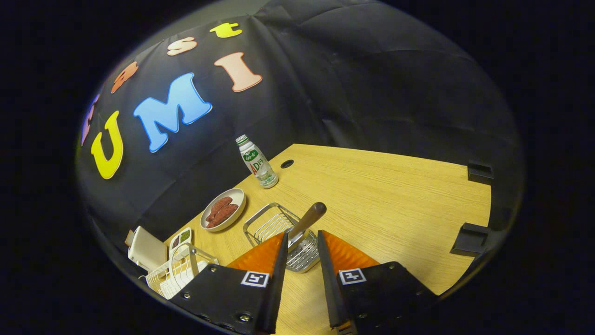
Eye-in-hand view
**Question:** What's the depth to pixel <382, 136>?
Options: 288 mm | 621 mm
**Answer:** 621 mm

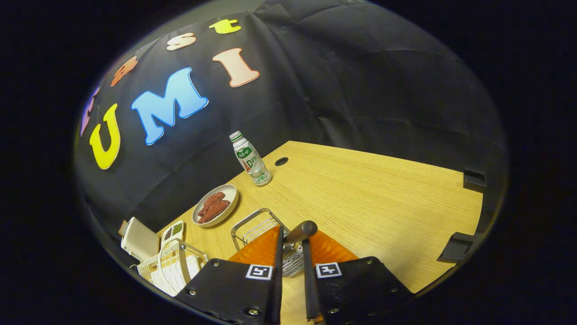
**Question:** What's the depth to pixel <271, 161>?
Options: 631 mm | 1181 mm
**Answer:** 631 mm

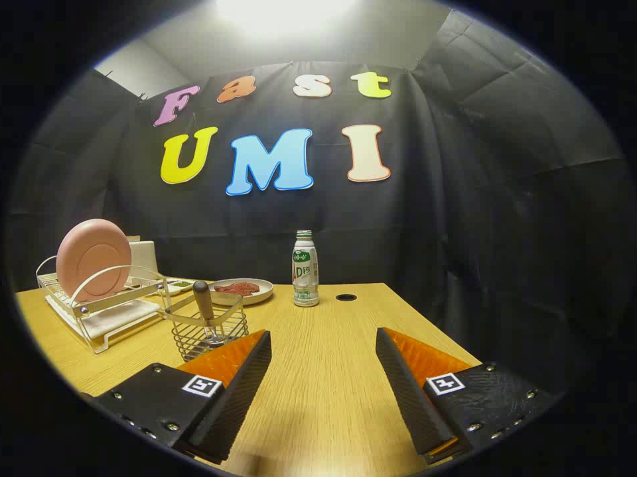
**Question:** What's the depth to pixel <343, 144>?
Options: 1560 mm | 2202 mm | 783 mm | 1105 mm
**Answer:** 783 mm

